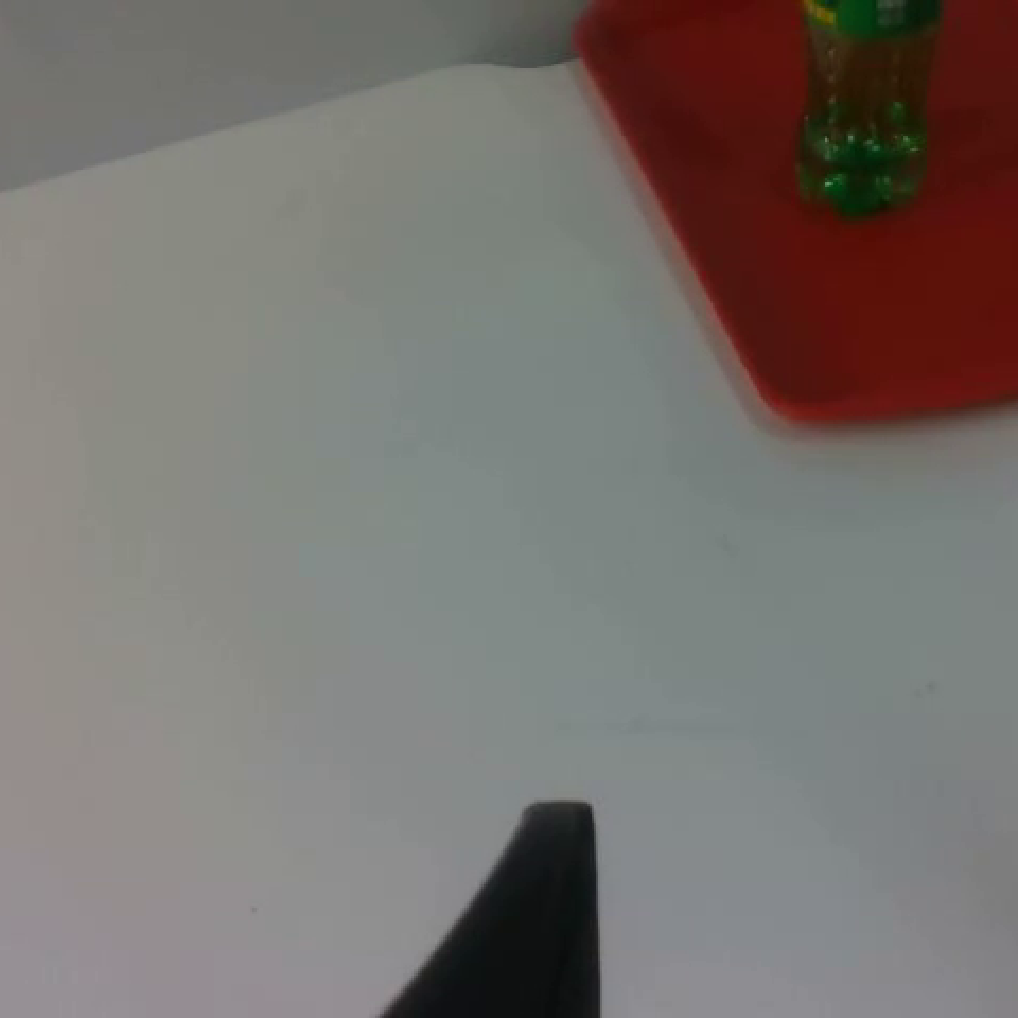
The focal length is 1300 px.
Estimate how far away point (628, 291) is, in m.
0.607
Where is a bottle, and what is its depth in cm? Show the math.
Pixel: (864, 132)
Opposite edges: (806, 105), (922, 108)
Size in pixels = √((922 - 806)² + (108 - 105)²) = 116 px
Actual size ≈ 5.2 cm
Depth = focal length × actual size / size in pixels = 1300 × 5.2 / 116 = 58.3 cm
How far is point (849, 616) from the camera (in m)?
0.481
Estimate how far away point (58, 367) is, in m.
0.598
